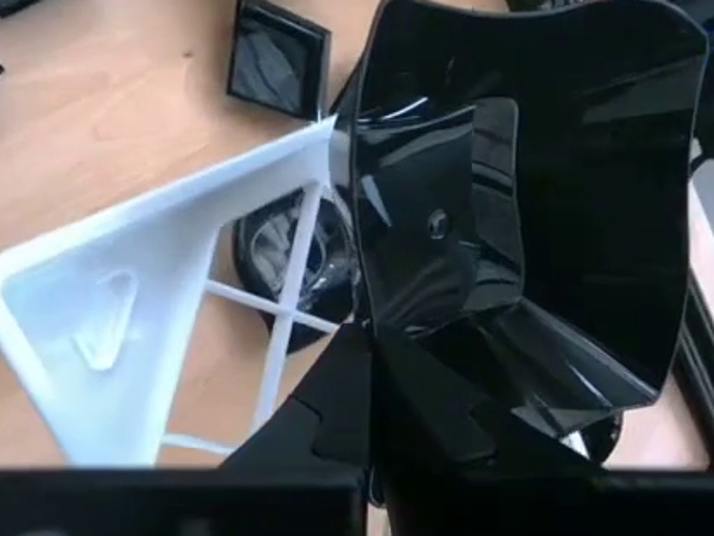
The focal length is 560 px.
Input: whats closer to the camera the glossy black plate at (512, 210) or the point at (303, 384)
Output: the point at (303, 384)
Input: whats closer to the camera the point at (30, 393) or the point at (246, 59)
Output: the point at (30, 393)
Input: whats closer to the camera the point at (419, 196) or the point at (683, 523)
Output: the point at (683, 523)
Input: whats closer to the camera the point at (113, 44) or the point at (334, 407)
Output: the point at (334, 407)
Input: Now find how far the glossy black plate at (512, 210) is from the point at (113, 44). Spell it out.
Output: twenty-two centimetres
